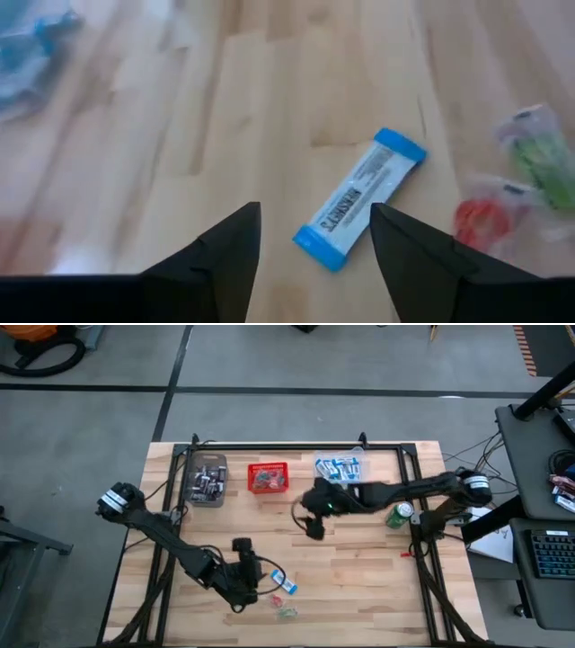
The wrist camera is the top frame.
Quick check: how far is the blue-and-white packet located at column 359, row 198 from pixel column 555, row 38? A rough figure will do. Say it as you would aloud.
Seventeen centimetres
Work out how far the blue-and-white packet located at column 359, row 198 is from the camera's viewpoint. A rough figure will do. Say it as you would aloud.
Seventeen centimetres
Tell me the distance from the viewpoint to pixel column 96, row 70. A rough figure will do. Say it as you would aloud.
Thirty-three centimetres
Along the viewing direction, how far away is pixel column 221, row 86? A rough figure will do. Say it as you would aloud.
Twenty-six centimetres
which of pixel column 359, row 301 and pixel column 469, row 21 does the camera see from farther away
Pixel column 469, row 21
